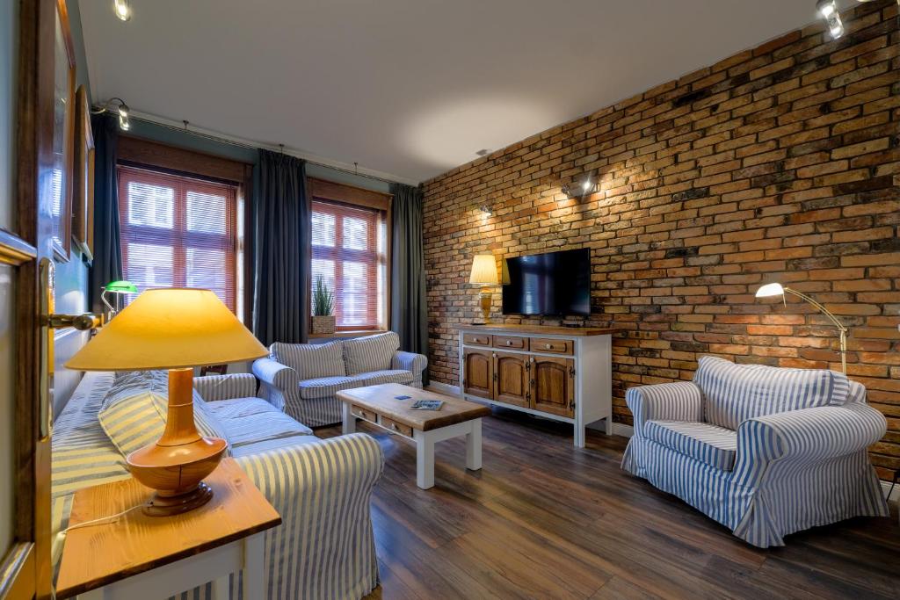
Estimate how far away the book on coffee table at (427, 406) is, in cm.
281.8
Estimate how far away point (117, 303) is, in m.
2.73
